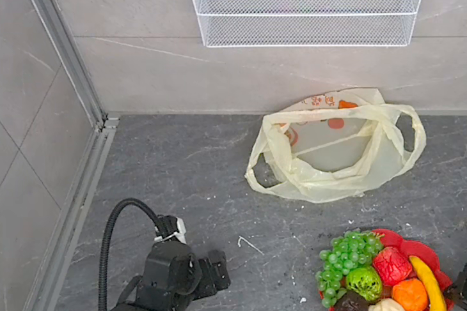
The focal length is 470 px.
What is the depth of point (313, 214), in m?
1.03
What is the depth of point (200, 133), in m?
1.19
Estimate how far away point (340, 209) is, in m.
1.05
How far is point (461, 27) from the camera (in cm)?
107.4
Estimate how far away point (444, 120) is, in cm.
122.1
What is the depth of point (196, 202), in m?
1.06
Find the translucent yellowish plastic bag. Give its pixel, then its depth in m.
(338, 144), 1.161 m
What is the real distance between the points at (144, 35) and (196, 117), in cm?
24.9
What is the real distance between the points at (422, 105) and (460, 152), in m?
0.18
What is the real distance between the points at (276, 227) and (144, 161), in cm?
37.8
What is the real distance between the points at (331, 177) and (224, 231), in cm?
26.1
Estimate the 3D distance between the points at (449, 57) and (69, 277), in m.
0.98
